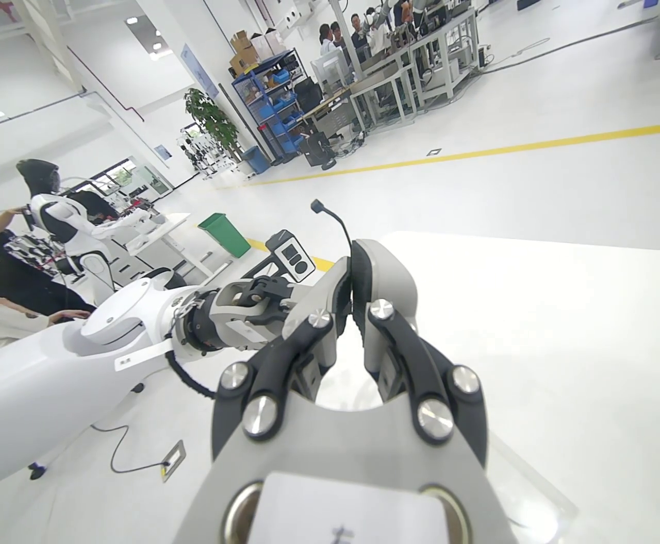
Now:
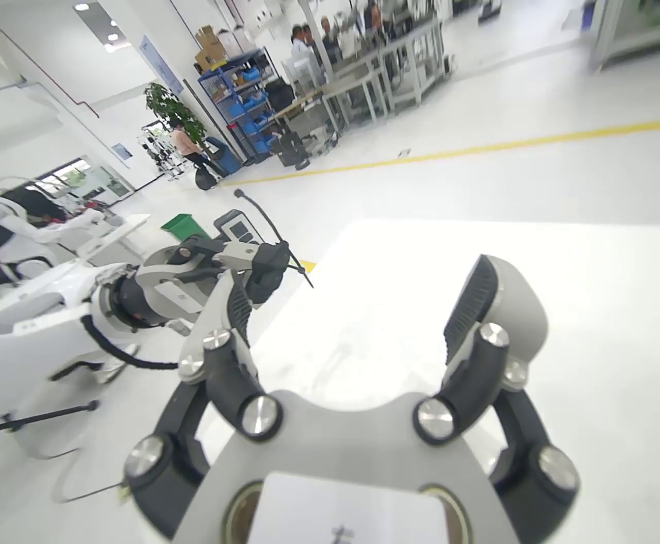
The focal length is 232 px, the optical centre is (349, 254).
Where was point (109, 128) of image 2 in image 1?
[152, 131]
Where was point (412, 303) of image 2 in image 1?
[456, 326]
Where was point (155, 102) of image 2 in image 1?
[194, 106]
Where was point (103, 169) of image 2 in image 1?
[146, 169]
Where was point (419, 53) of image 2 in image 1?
[452, 45]
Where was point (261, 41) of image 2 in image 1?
[291, 42]
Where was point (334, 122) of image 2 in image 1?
[361, 121]
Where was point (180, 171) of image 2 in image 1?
[214, 170]
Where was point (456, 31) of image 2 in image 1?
[493, 19]
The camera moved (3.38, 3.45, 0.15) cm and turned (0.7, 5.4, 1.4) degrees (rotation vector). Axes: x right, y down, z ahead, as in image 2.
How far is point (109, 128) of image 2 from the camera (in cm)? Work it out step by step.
In image 1: (152, 131)
Lens distortion: small
With the camera's turn undone = (152, 131) rotated by (-0.7, -5.4, -1.4) degrees = (109, 129)
Parallax in y = 129 - 128 = 1 px, too small to triangulate
Estimated depth ≈ 487.1 cm
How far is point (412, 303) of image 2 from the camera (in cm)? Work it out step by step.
In image 1: (456, 326)
Lens distortion: small
With the camera's turn undone = (456, 326) rotated by (-0.7, -5.4, -1.4) degrees = (433, 324)
Parallax in x = 433 - 412 = 21 px
Pixels from centre = 433 - 349 = 84 px
Depth = (focal length * move right - pixels from centre * move ahead) / parallax = (232 * 3.38 - 84 * 0.15) / 21 = (784.16 - 12.6) / 21 = 771.56 / 21 = 36.7 cm
